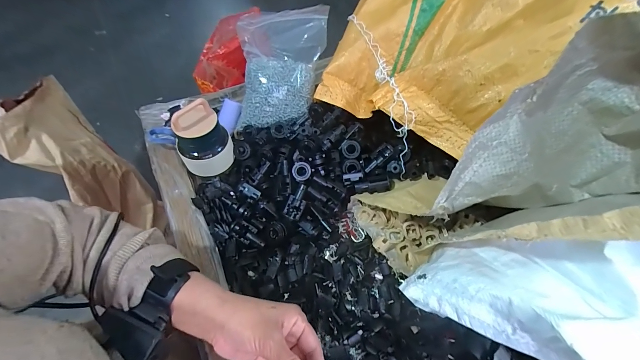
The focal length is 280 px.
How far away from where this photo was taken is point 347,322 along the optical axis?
33.7 centimetres

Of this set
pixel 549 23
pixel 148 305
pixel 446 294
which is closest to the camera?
pixel 148 305

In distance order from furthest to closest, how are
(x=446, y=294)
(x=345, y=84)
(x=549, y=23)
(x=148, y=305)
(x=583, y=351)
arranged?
(x=345, y=84), (x=549, y=23), (x=446, y=294), (x=148, y=305), (x=583, y=351)

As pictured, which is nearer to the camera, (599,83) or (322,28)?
(599,83)

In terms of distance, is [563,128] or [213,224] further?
[213,224]

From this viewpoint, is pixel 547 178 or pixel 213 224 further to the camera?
pixel 213 224

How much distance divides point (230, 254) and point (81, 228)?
6.43 inches

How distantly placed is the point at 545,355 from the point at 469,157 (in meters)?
0.198

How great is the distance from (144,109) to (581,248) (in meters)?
0.671

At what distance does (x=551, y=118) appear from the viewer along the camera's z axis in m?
0.296

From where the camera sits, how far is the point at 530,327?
0.246 metres

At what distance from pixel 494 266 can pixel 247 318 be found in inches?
10.23

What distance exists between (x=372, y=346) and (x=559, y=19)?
44.7 cm

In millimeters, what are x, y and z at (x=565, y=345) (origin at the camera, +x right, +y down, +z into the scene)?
(201, 135, 227)

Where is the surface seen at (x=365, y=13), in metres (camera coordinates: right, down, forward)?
(0.073, -0.266, 0.445)

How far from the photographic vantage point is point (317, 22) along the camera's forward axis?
47.9 centimetres

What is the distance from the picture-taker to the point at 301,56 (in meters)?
0.478

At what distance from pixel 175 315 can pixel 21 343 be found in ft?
0.346

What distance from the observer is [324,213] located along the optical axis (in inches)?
16.34

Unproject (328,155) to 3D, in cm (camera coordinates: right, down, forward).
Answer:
(1.3, -3.8, 43.6)

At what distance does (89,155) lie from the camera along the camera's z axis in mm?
734

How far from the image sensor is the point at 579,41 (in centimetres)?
23.8

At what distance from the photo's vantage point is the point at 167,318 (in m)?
0.268
